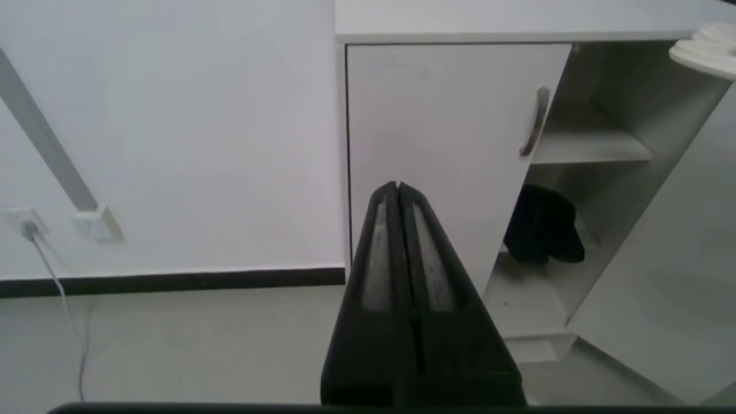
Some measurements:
Q1. how far is pixel (99, 100) from pixel (119, 201) in real life
Use centimetres.
A1. In the real scene, pixel (119, 201) and pixel (99, 100) are separated by 25.7 cm, point to point.

Q2. how far is pixel (321, 121) from pixel (109, 147) in real life
Use centimetres.
A2. In the real scene, pixel (109, 147) and pixel (321, 121) are separated by 43.8 cm, point to point.

Q3. how far is pixel (288, 142) from pixel (51, 151) in real life
Use centimetres.
A3. In the real scene, pixel (51, 151) and pixel (288, 142) are separated by 47.0 cm, point to point.

Q4. In this picture, how far from the camera is pixel (288, 142) in centimetres?
A4. Pixel (288, 142) is at a depth of 78.6 cm.

Q5. In this picture, how far from the camera is pixel (109, 147) in centimetres?
A5. In this image, the depth of pixel (109, 147) is roughly 76.7 cm.

